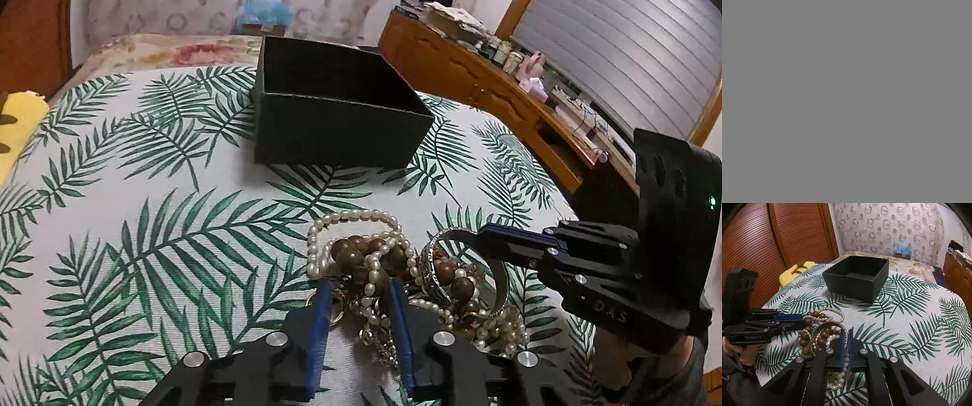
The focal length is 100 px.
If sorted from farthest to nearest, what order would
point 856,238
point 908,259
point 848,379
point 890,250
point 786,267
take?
point 856,238
point 890,250
point 908,259
point 786,267
point 848,379

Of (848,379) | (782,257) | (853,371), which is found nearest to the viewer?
(853,371)

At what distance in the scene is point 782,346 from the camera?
15.9 centimetres

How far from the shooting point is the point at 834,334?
0.144 metres

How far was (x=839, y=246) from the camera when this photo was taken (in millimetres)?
2017

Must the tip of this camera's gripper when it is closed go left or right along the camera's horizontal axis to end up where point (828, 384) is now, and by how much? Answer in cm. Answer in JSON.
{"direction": "left", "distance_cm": 2.4}

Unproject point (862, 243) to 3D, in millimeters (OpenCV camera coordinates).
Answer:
(351, -1434, 1744)

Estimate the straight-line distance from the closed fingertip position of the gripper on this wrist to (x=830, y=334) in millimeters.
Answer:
30

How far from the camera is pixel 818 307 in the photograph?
22.2 cm

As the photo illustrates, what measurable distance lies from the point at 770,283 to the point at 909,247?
2.242 metres

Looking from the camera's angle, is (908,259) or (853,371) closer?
(853,371)

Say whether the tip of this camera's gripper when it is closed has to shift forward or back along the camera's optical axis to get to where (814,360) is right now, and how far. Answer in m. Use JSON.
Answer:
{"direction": "back", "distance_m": 0.065}

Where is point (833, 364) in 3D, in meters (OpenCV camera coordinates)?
(-0.010, 0.044, 0.067)

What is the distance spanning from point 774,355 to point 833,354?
0.167m

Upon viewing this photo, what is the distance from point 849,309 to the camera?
198mm

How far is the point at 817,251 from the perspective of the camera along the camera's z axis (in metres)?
1.026

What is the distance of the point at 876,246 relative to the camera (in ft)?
5.409

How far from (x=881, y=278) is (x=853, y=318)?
0.104 m

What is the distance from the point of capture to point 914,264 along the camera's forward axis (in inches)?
35.35

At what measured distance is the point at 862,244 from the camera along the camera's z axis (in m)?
1.770

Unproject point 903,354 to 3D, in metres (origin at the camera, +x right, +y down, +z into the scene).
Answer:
(0.086, 0.070, 0.114)

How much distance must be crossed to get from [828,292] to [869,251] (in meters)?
2.059

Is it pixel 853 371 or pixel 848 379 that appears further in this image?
pixel 848 379

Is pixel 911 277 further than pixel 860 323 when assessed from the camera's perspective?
Yes

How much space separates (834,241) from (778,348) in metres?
2.323

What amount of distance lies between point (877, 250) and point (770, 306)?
83.49 inches

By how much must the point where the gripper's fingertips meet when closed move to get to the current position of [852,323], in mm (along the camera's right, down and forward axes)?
(11, -9, 44)
